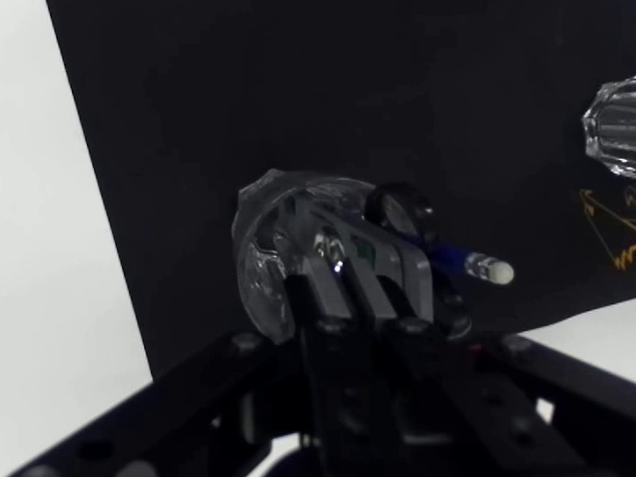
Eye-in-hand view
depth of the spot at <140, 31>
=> 0.355 metres.
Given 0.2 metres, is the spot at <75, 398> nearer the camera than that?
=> No.
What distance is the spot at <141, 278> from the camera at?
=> 0.388 metres.
